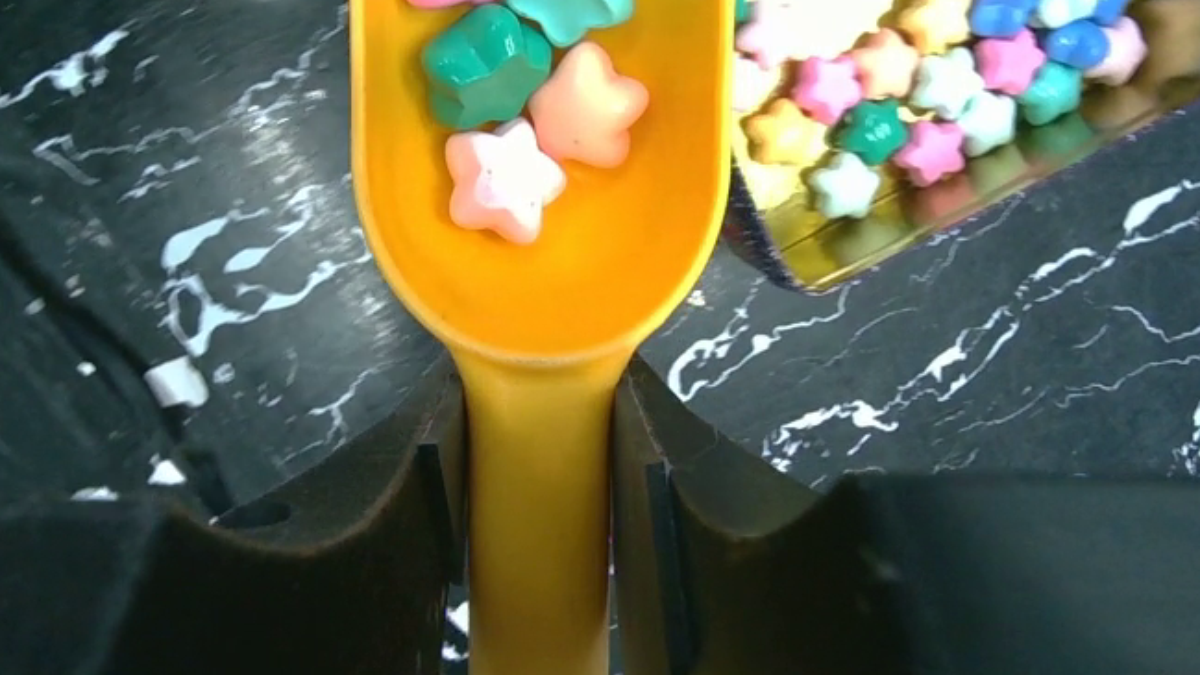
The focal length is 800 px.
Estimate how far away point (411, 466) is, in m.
0.09
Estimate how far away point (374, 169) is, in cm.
12.8
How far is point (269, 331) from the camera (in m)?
0.28
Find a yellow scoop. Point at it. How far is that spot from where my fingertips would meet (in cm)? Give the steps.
Where the fingertips would meet: at (542, 364), depth ~ 14.9 cm
Yellow scoop: at (542, 313), depth ~ 12.9 cm
Ahead = object depth - fingertip depth = 12.9 - 14.9 = -2.0 cm
Right of the fingertips ~ 0.0 cm
Down from the fingertips ~ -1.1 cm
Distance = sqrt(ahead**2 + right**2 + down**2) = sqrt((-2.0)**2 + 0.0**2 + (-1.1)**2) = 2.3 cm
